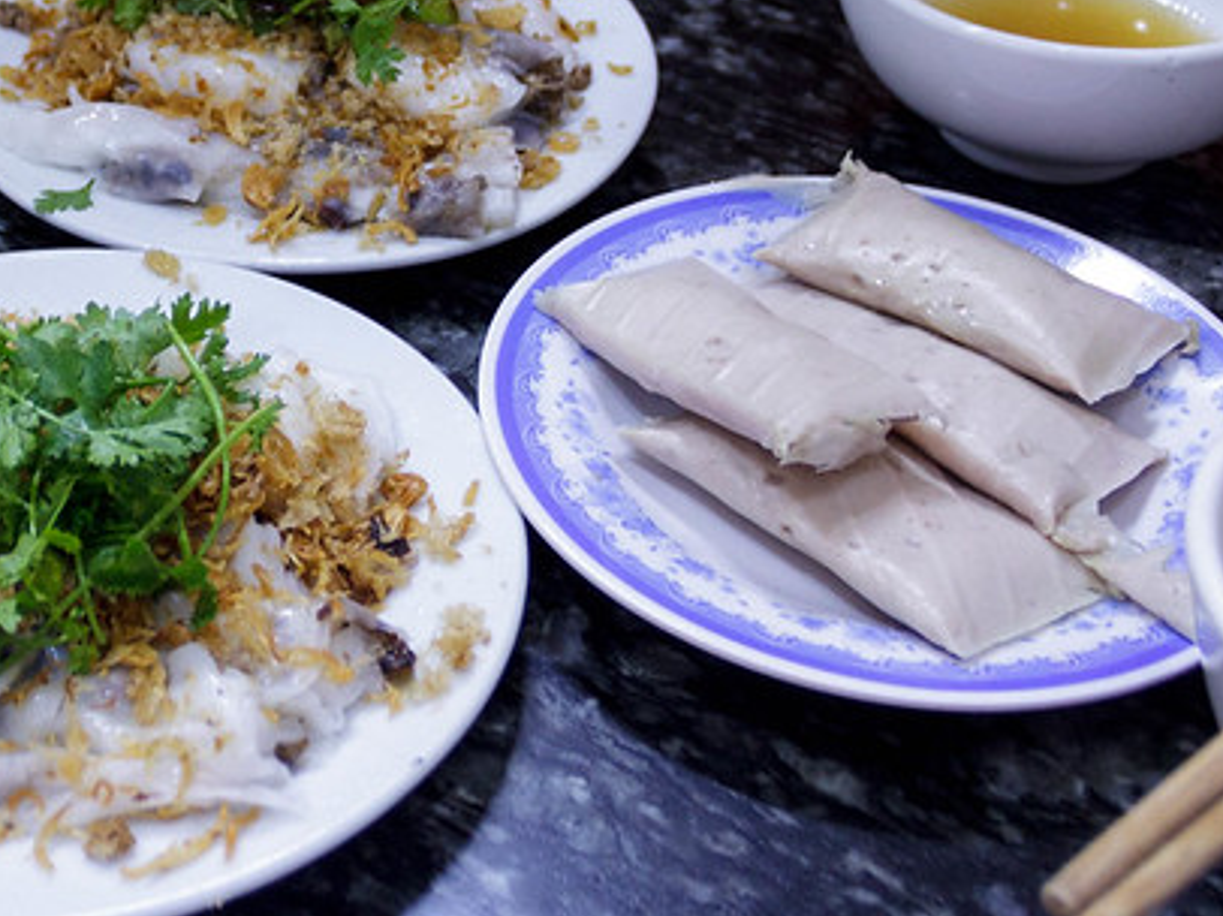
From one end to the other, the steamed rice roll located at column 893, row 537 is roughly 10.2 centimetres.
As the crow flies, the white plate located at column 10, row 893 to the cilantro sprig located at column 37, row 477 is 8.8 centimetres.
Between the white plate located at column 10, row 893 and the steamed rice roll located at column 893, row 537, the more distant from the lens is the steamed rice roll.
